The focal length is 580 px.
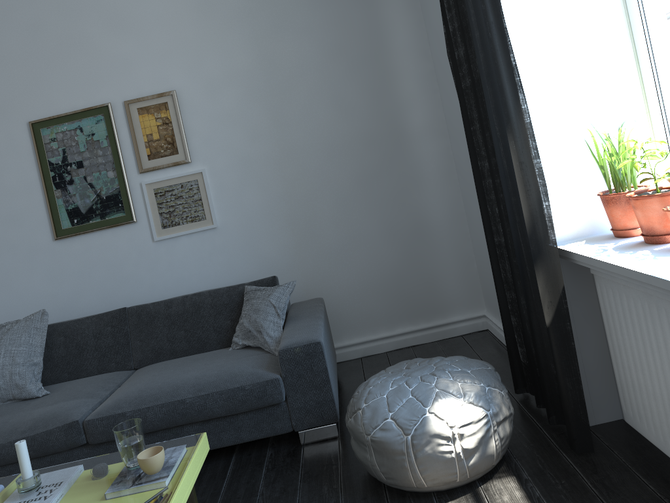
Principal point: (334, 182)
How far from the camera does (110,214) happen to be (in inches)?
153

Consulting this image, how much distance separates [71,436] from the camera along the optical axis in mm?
2710

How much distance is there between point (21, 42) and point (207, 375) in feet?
8.55

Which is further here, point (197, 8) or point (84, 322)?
point (197, 8)

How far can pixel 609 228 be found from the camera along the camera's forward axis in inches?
93.6

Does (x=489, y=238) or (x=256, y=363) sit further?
(x=256, y=363)

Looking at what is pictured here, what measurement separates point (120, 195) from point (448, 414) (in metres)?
2.68

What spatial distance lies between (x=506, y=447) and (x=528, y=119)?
1.26 meters

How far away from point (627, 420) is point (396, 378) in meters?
0.86

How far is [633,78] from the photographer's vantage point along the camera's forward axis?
2.37 m

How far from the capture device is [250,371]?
2839 mm

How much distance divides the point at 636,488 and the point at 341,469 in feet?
3.73

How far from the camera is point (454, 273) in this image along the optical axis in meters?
3.92

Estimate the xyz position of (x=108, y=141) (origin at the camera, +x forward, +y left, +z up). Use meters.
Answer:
(3.88, 1.52, 0.28)

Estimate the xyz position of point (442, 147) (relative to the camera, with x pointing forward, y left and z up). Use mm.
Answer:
(3915, -731, 242)

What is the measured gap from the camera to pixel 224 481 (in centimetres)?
259

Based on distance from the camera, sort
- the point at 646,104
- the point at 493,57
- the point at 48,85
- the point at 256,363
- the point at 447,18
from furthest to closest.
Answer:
the point at 48,85
the point at 256,363
the point at 447,18
the point at 646,104
the point at 493,57

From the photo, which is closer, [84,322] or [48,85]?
[84,322]

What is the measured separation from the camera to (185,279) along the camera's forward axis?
390cm

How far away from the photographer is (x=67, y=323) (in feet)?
11.6

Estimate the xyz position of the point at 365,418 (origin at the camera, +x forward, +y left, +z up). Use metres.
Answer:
(2.23, -0.12, -0.91)

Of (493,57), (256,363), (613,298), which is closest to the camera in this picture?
(613,298)

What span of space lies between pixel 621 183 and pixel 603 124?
0.30 metres
